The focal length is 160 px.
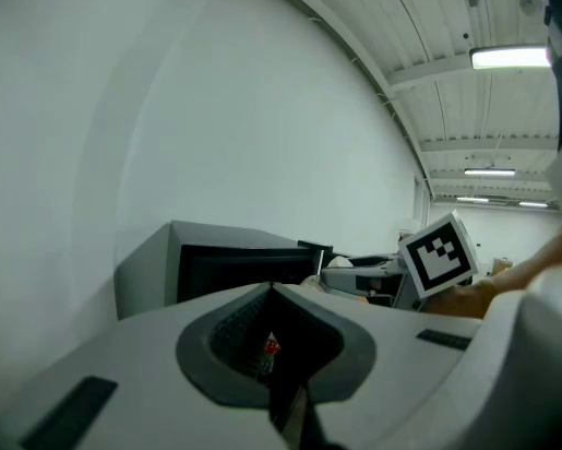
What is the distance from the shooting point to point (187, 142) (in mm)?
492

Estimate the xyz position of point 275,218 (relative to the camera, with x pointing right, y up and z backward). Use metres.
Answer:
(-0.026, 0.029, -0.805)

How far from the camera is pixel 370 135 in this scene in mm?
1378

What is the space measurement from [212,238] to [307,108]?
3.022 feet

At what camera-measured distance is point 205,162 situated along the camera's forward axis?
1.811ft

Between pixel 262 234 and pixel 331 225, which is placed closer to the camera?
pixel 262 234

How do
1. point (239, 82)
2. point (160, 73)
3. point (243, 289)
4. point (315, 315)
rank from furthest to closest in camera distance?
point (239, 82) > point (160, 73) > point (243, 289) > point (315, 315)

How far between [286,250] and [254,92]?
0.726 m

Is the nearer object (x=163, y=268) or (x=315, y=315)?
(x=315, y=315)

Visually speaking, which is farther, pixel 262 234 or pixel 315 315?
pixel 262 234

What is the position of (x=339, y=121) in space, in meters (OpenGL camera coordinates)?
(0.449, 0.746, -1.044)

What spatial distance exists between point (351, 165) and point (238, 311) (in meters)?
1.352

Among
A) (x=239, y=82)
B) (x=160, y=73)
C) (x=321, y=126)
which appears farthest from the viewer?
(x=321, y=126)

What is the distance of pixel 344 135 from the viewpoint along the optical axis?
1.095 metres

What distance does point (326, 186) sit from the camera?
102.4 centimetres

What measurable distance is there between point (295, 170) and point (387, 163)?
5.125ft

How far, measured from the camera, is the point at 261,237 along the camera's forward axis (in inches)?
20.21

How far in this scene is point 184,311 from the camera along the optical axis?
0.069m

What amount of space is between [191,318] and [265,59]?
1055 mm

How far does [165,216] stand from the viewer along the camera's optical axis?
49.5 centimetres

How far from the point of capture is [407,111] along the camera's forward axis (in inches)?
66.91

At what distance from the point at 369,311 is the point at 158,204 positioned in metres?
0.618

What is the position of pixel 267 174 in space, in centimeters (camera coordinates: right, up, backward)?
(-5.9, 23.6, -73.7)
